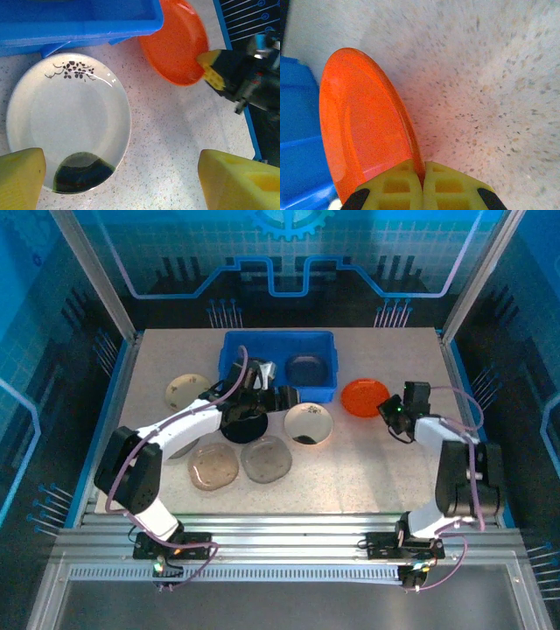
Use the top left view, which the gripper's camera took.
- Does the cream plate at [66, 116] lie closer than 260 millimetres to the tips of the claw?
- Yes
